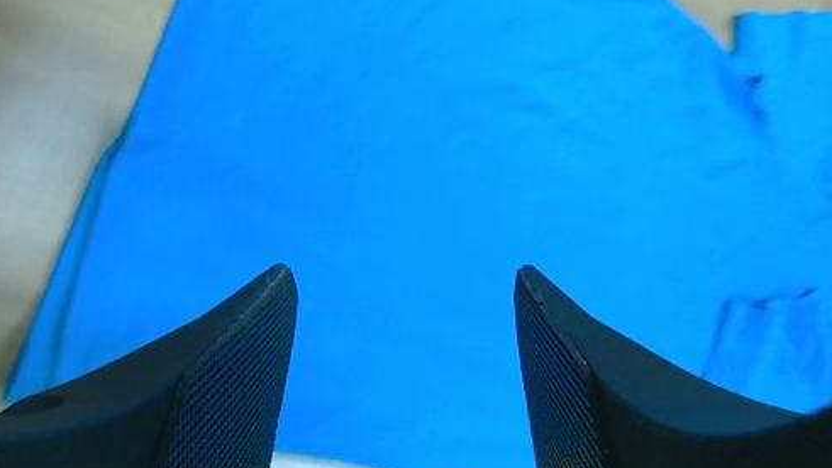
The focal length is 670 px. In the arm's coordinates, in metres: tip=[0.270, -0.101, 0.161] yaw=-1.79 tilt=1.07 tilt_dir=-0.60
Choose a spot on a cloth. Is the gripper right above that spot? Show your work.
Cloth: at (419, 92)
Spot straight below the gripper: (216, 269)
Gap right in the picture ≈ 0.098 m
Gap up in the picture ≈ 0.086 m
Picture right, in the arm's axes = (cos(yaw), sin(yaw)) = (cos(-1.79), sin(-1.79)) = (-0.217, -0.976)
Picture up, in the arm's axes = (-sin(yaw), cos(yaw)) = (0.976, -0.217)
Move = gap right × picture right + gap up × picture up = 0.098 × (-0.217, -0.976) + 0.086 × (0.976, -0.217) = (0.063, -0.114) m
New position = tip + move = (0.270, -0.101) + (0.063, -0.114) = (0.333, -0.215) m
Distance to move = √(0.063² + (-0.114)²) = 0.130 m
Lined up (within 0.02 m)? 0.130 ≥ 0.02, so no
